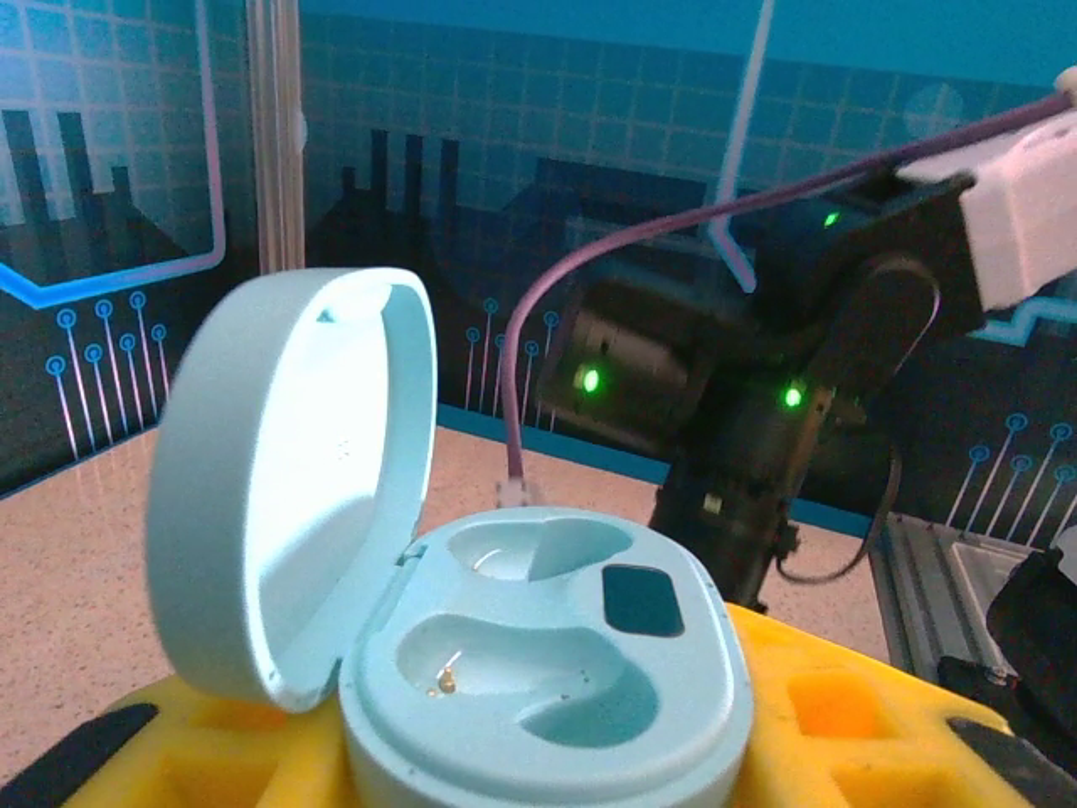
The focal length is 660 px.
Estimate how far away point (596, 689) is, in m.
0.062
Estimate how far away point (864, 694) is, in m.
0.065
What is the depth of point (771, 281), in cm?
27.7
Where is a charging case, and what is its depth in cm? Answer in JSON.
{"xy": [522, 655], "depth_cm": 6.5}
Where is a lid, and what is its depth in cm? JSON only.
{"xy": [290, 478], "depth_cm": 7.0}
